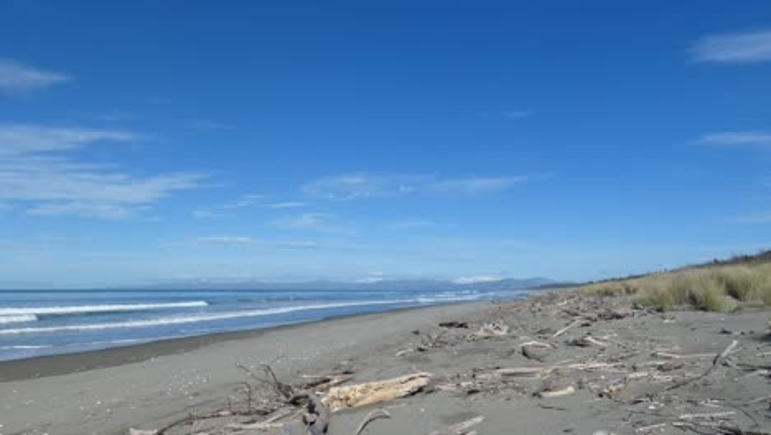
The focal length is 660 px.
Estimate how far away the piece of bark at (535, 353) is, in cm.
869.1
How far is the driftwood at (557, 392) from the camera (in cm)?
584.8
